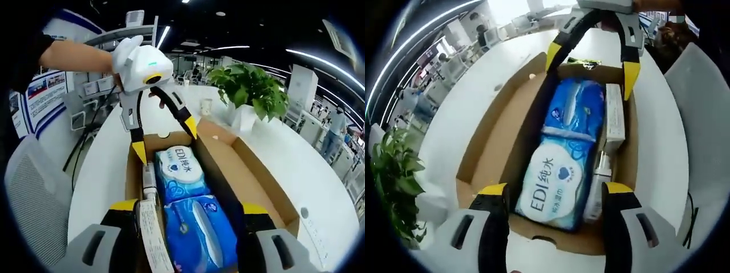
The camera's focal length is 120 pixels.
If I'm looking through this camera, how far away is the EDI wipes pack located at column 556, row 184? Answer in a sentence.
It's roughly 0.144 m from the lens.
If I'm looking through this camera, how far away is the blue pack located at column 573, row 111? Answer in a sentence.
It's roughly 0.194 m from the lens.
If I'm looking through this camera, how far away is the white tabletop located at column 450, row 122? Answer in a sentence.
It's roughly 0.388 m from the lens.
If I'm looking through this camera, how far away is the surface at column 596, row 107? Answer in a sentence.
It's roughly 0.213 m from the lens.
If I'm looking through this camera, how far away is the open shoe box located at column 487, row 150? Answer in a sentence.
It's roughly 0.244 m from the lens.
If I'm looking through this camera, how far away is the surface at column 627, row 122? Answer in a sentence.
It's roughly 0.170 m from the lens.
